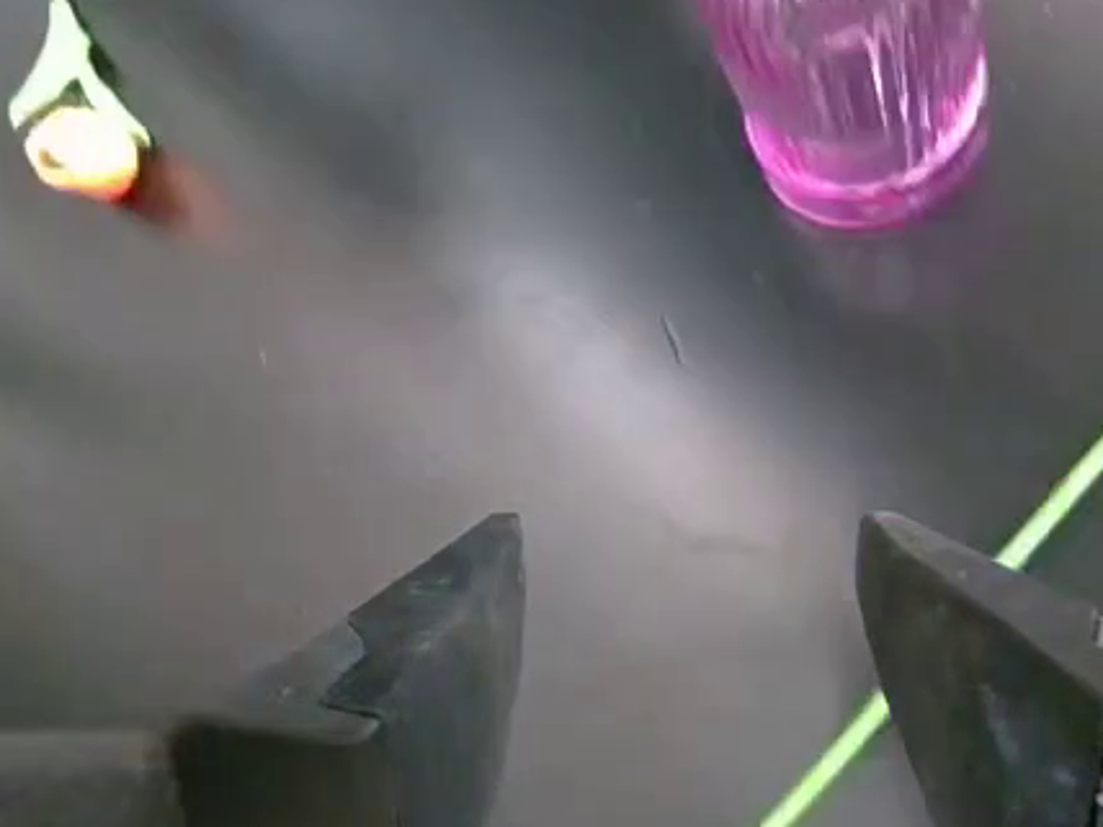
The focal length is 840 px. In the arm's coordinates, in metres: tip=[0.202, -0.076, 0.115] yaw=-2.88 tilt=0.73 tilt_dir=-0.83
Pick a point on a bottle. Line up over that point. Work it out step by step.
Bottle: pixel (841, 19)
Spot straight below the gripper: (850, 594)
Gap right in the image ≈ 0.017 m
Gap up in the image ≈ 0.106 m
Image right, in the arm's axes = (cos(yaw), sin(yaw)) = (cos(-2.88), sin(-2.88)) = (-0.966, -0.259)
Image up, in the arm's axes = (-sin(yaw), cos(yaw)) = (0.259, -0.966)
Move = gap right × image right + gap up × image up = 0.017 × (-0.966, -0.259) + 0.106 × (0.259, -0.966) = (0.011, -0.107) m
Goal = tip + move = (0.202, -0.076) + (0.011, -0.107) = (0.213, -0.183) m
Distance to move = √(0.011² + (-0.107)²) = 0.108 m
Lined up already (within 0.02 m)? 0.108 ≥ 0.02, so no
